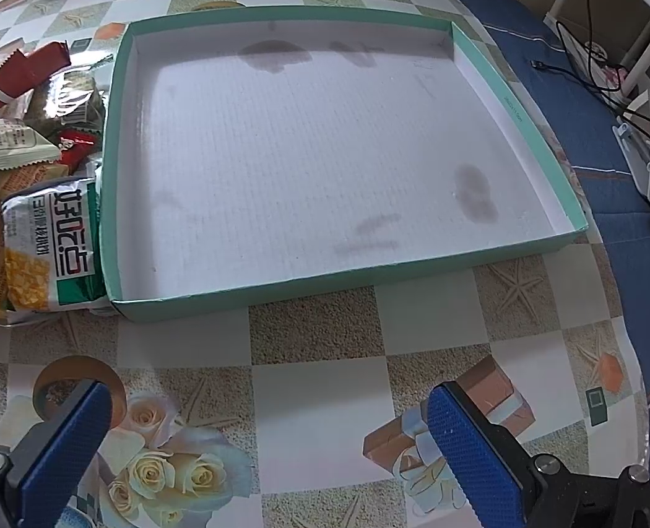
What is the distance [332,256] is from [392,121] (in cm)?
11.9

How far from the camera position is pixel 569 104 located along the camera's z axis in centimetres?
34.4

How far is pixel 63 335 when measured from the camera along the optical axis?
0.16 metres

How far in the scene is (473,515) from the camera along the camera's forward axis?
155 mm

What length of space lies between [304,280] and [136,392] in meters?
0.10

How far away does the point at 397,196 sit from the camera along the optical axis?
0.23 m

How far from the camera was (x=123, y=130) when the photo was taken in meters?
0.20

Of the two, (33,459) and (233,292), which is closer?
(33,459)

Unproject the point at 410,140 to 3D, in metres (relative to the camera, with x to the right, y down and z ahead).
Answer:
(0.061, -0.085, 0.252)

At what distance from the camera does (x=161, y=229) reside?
190 mm

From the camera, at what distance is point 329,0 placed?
12.95 inches

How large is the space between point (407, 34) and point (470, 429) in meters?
0.34

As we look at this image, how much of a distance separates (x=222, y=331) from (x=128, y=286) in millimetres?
53

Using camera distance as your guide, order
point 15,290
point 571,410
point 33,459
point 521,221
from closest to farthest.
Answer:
point 33,459
point 15,290
point 571,410
point 521,221

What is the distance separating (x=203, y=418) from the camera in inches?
6.20

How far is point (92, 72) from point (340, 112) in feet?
0.59

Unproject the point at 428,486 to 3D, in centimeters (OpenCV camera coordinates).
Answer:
(5.5, 10.7, 15.9)

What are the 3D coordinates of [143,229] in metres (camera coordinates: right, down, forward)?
(-0.097, -0.019, 0.188)

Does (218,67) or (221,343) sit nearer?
(221,343)

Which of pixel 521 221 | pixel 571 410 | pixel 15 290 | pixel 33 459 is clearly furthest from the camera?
pixel 521 221

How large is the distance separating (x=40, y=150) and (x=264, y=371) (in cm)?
17.6

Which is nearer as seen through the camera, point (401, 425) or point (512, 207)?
point (401, 425)

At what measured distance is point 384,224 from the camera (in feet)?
0.71
